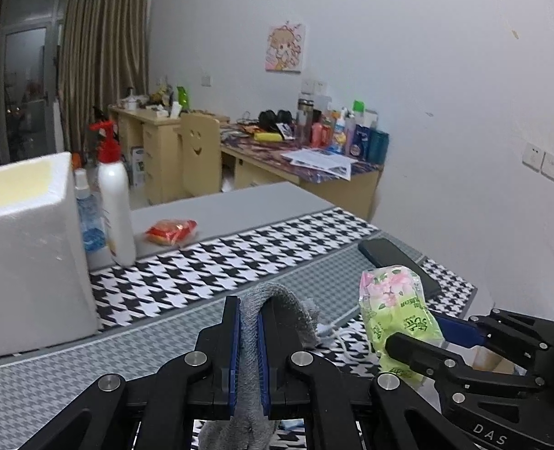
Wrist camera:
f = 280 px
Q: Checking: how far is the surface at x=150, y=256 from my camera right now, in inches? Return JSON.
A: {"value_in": 15}
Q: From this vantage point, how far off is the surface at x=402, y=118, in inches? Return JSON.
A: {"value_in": 43}
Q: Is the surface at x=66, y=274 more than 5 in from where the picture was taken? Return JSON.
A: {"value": true}
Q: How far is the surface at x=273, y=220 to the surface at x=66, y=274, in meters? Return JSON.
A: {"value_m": 0.40}
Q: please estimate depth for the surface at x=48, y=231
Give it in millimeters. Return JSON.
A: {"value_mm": 170}
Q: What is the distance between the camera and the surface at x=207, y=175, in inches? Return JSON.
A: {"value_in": 48}
